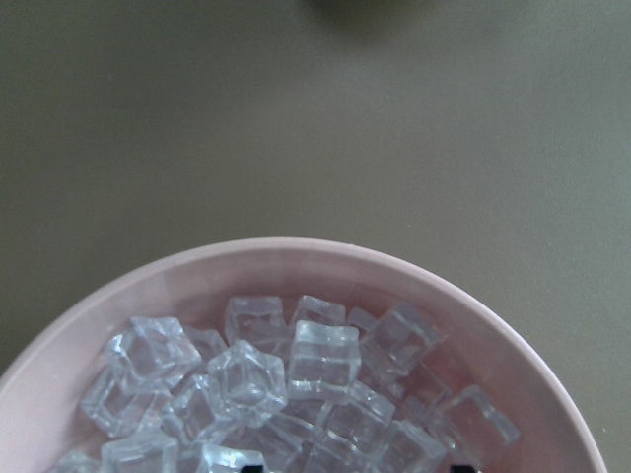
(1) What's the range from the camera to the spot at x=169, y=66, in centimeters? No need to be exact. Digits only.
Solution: 24
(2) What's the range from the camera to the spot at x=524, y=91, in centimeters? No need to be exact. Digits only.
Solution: 24
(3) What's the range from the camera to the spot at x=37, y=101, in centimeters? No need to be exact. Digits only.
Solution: 24
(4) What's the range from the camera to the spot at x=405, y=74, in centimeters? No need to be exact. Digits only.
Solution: 24
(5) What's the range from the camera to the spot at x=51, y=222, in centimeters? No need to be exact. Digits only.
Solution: 23
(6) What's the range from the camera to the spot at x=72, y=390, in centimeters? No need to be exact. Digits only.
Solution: 16
